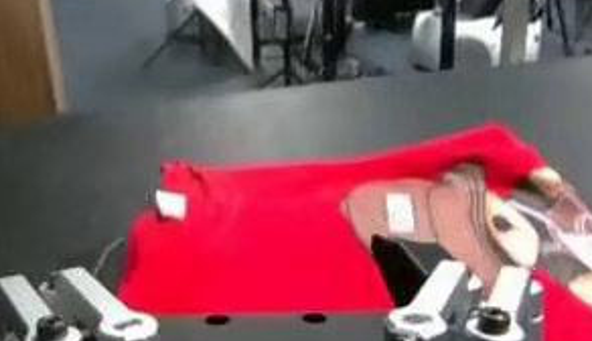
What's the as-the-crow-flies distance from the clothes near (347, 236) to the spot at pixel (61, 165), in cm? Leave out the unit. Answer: 29.2
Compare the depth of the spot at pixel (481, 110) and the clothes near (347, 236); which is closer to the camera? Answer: clothes near (347, 236)
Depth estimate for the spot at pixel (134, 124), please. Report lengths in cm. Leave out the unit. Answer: 63.1
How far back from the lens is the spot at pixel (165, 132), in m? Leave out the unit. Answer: 0.616
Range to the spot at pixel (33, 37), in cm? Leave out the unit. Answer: 105.0
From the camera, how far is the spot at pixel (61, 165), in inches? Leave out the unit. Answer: 21.9
